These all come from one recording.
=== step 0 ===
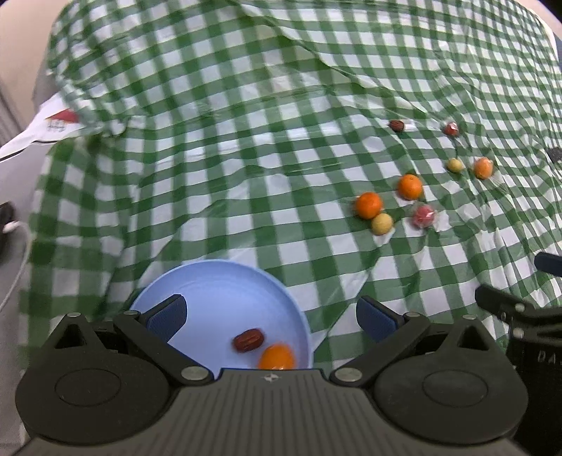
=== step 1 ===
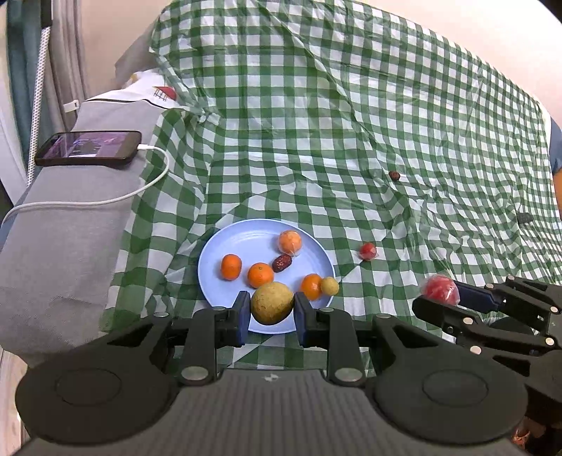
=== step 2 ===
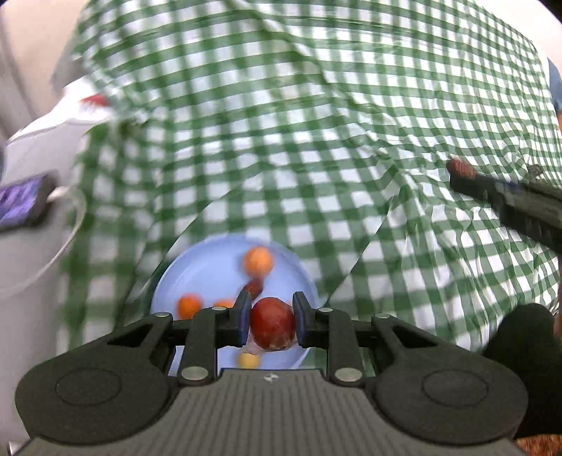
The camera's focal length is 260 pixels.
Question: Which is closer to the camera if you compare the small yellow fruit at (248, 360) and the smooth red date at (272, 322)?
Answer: The smooth red date

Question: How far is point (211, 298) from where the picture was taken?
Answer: 0.312 metres

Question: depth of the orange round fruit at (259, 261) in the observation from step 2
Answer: 0.317 metres

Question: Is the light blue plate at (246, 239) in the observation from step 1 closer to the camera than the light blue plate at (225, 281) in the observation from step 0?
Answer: No

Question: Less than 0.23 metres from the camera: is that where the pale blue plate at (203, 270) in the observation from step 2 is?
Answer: No

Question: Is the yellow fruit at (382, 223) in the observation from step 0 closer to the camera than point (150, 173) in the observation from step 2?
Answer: Yes

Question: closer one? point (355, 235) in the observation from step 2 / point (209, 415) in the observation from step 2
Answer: Point (209, 415) in the observation from step 2

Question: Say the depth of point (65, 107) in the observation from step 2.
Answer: 0.305 metres

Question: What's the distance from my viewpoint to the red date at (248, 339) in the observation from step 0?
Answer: 0.235 metres

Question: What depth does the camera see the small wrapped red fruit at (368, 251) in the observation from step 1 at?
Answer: 0.421 metres

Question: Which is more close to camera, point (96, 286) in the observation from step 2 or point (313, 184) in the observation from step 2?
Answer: Point (96, 286) in the observation from step 2

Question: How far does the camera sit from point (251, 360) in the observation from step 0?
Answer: 0.236 metres

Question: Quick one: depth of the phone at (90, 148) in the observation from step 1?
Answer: 0.273 metres

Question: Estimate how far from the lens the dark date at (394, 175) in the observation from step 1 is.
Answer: 0.613 metres

